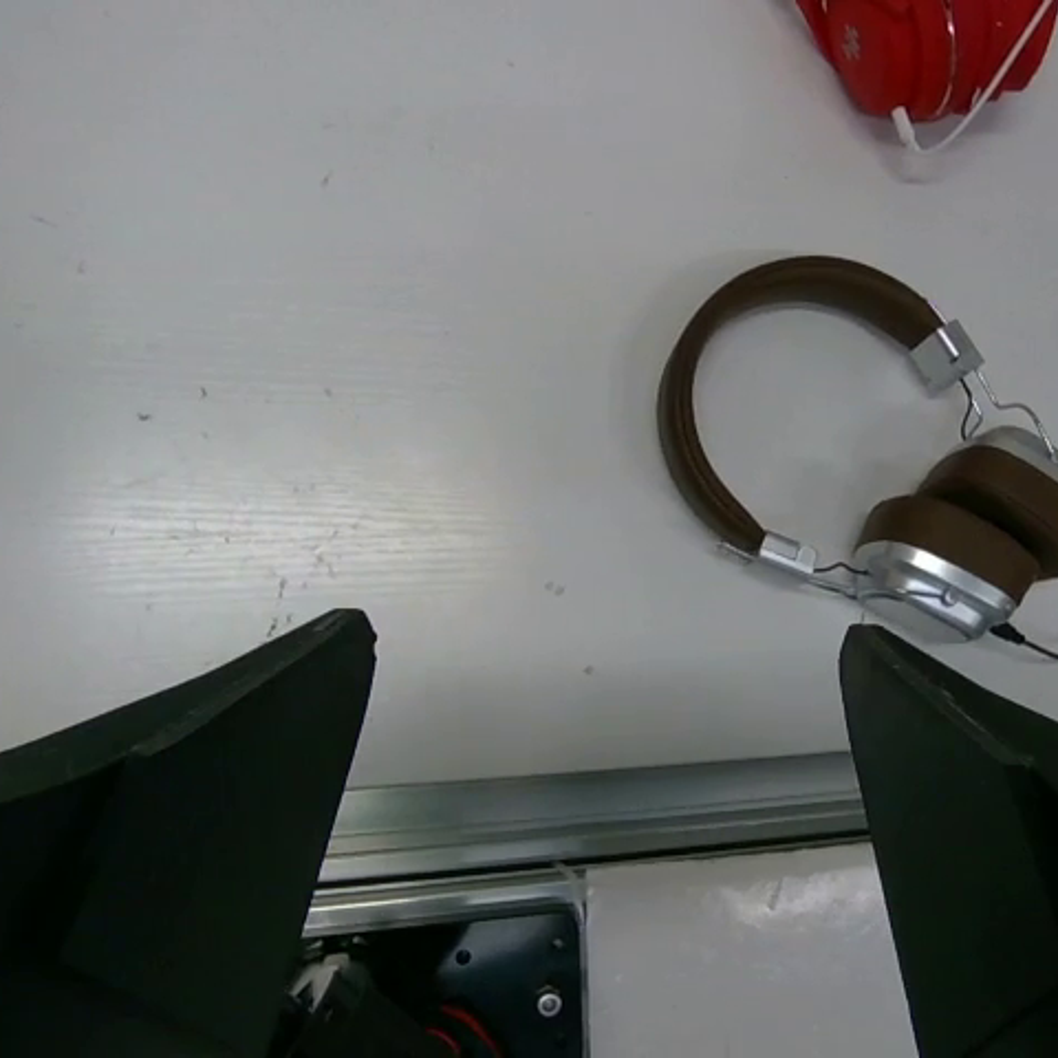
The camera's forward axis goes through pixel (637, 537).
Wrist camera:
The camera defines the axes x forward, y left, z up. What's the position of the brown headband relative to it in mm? (416, -98, 121)
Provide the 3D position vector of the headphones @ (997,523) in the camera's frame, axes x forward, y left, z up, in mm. (379, -158, 6)
